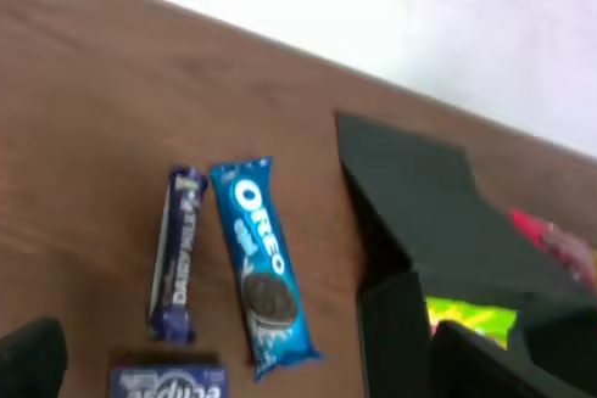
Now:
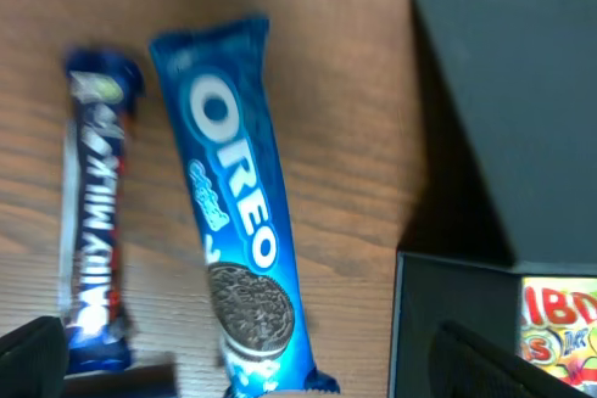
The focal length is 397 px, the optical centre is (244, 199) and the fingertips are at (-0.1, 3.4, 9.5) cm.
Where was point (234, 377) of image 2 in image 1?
[263, 346]
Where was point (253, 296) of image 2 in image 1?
[274, 289]
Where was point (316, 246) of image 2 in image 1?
[306, 290]
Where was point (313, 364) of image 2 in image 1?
[311, 342]
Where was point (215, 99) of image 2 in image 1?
[248, 190]
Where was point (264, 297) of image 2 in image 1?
[280, 290]
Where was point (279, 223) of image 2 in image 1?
[284, 254]
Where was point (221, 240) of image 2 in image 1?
[254, 259]
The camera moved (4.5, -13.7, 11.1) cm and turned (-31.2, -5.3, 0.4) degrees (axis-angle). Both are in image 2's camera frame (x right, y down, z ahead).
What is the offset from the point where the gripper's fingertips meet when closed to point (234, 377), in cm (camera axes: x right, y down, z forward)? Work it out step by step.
Same point in image 1: (263, 346)
Lens distortion: small
Without the rotation = (263, 346) rotated by (31.2, 5.3, -0.4) degrees = (300, 123)
Parallax in y = 123 − 377 = -254 px
Pixels from centre = 123 − 199 = -76 px
Depth = (focal length × move down − pixels from centre × move ahead) ÷ parallax = (397 × (-13.7) − (-76) × 11.1) ÷ (-254) = (-5438.9 − (-843.6)) ÷ (-254) = -4595.3 ÷ (-254) = 18.1 cm
Right of the camera = (x − centre x) × depth ÷ focal length = (234 − 244) × 18.1 ÷ 397 = -0.5 cm
Down from the camera = (y − centre y) × depth ÷ focal length = (377 − 199) × 18.1 ÷ 397 = 8.1 cm
From the fingertips = (right, down, depth) − fingertips = (-0.5, 8.1, 18.1) − (-0.1, 3.4, 9.5) = (-0.4, 4.7, 8.6) cm
Between the fingers? no
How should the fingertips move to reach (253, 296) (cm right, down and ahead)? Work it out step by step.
Same point in image 1: (274, 289)
Lens distortion: small
Without the rotation = (274, 289) rotated by (31.2, 5.3, -0.4) degrees = (313, 66)
Parallax in y = 66 − 296 = -230 px
Pixels from centre = 66 − 199 = -133 px
Depth = (focal length × move down − pixels from centre × move ahead) ÷ parallax = (397 × (-13.7) − (-133) × 11.1) ÷ (-230) = (-5438.9 − (-1476.3)) ÷ (-230) = -3962.6 ÷ (-230) = 17.2 cm
Right of the camera = (x − centre x) × depth ÷ focal length = (253 − 244) × 17.2 ÷ 397 = 0.4 cm
Down from the camera = (y − centre y) × depth ÷ focal length = (296 − 199) × 17.2 ÷ 397 = 4.2 cm
From the fingertips = (right, down, depth) − fingertips = (0.4, 4.2, 17.2) − (-0.1, 3.4, 9.5) = (0.5, 0.8, 7.7) cm
Between the fingers? no
